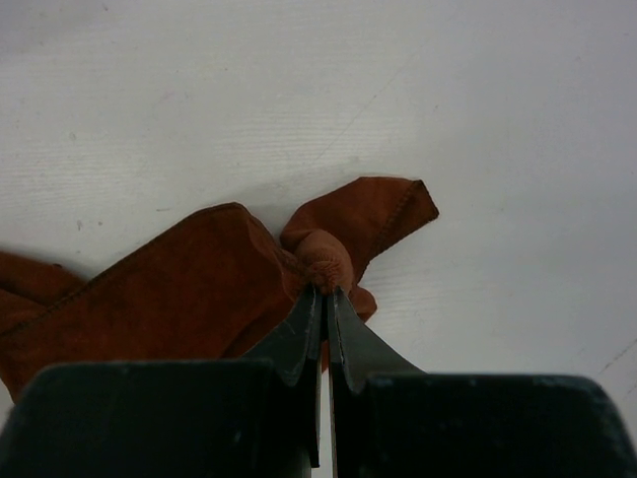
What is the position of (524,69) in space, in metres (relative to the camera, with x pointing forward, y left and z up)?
(0.311, -0.163, 0.134)

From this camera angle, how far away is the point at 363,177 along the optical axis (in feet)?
1.01

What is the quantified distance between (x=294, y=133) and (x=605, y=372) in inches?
13.35

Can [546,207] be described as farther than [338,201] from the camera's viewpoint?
Yes

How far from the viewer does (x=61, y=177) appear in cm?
29.9

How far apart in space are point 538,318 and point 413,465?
1.170 feet

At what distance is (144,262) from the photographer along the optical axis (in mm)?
299

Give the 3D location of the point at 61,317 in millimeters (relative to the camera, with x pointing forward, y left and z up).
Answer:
(289, 186, -56)

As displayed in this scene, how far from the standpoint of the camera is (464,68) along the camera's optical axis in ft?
1.01

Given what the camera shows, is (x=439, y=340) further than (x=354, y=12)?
Yes

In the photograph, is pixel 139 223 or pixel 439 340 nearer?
pixel 139 223

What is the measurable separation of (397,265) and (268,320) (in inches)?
4.35

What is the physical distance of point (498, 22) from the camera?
12.06 inches

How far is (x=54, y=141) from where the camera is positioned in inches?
11.66

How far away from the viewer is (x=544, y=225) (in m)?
0.32

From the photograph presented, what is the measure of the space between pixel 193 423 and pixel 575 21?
1.303 ft

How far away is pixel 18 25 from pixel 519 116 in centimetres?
37.7

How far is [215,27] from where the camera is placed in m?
0.29

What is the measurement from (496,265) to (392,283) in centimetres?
8.9

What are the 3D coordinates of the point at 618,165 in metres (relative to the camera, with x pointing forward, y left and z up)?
(0.323, -0.249, 0.061)

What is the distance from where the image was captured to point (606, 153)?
1.055ft
